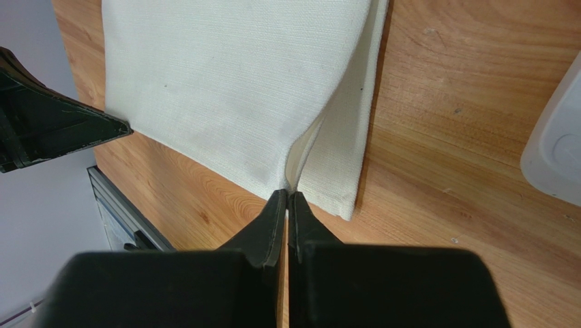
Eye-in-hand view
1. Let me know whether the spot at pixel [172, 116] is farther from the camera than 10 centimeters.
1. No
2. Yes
2
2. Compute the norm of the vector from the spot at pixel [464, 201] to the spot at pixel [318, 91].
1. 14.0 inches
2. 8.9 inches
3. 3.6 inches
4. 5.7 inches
3
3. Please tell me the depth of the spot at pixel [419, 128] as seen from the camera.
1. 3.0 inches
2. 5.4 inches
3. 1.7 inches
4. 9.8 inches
2
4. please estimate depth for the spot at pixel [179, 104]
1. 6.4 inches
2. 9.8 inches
2
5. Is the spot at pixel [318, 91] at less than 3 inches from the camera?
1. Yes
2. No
2
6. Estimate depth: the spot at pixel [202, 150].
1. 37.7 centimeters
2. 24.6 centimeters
2
